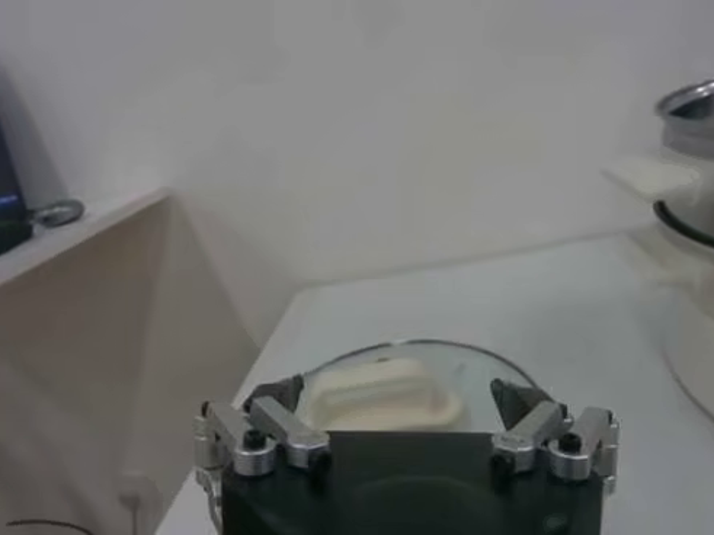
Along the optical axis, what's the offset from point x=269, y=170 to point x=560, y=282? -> around -15.0 centimeters
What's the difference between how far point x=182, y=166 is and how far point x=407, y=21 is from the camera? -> around 13.7 centimeters
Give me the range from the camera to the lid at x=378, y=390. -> around 38.9 centimeters
